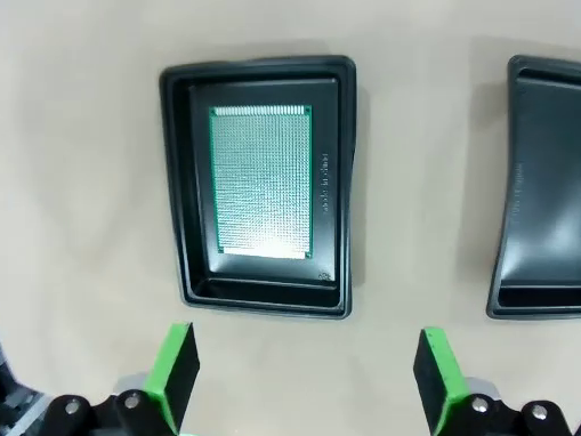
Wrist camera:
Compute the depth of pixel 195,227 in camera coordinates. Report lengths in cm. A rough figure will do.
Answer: Estimated at 33cm.
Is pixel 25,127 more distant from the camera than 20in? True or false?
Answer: false
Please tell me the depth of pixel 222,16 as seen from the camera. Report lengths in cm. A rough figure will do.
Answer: Approximately 28cm.
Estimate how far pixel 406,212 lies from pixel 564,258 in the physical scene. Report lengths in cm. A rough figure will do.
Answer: Estimated: 14cm.
